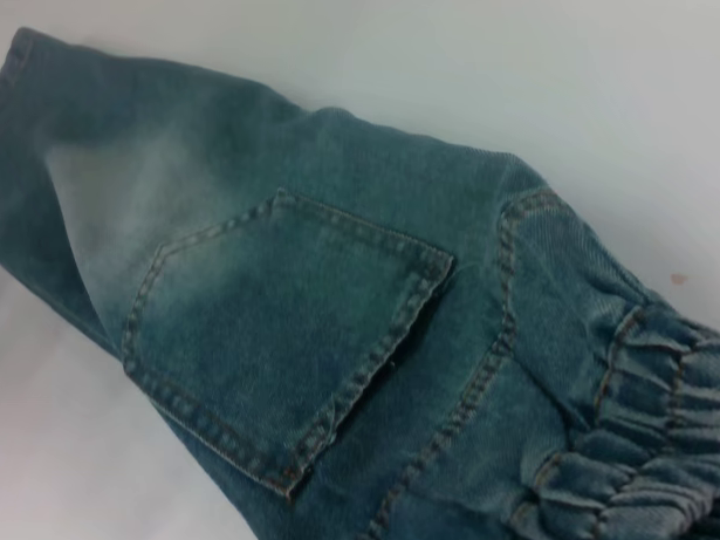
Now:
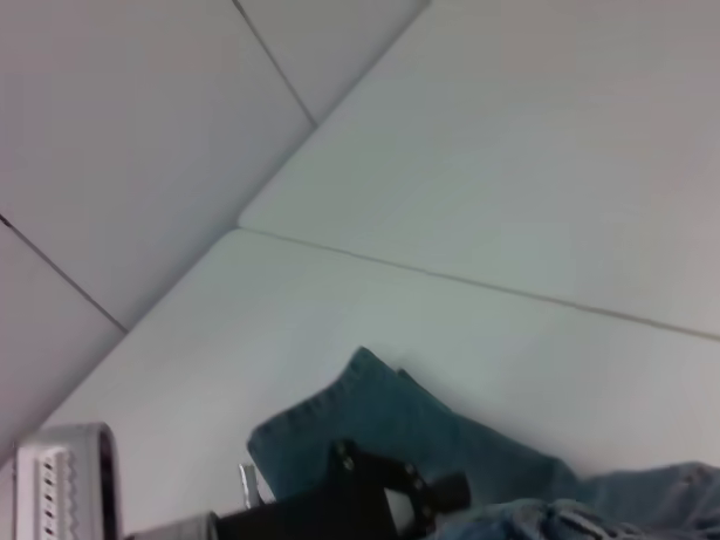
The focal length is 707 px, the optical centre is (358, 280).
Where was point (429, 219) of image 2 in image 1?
out of view
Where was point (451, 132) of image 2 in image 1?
out of view
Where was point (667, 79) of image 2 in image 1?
out of view
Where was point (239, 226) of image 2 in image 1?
out of view
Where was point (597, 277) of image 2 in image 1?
out of view
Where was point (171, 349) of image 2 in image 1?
out of view
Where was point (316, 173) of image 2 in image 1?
out of view
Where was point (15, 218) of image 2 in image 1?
out of view
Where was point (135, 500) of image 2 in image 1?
out of view
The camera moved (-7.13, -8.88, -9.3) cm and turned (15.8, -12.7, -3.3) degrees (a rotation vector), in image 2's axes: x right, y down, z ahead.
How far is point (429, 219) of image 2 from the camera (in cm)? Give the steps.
Match in image 1: out of view, so can't triangulate
Depth ≈ 72.8 cm
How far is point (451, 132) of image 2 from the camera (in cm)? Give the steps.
Match in image 1: out of view, so can't triangulate
Depth ≈ 82.3 cm
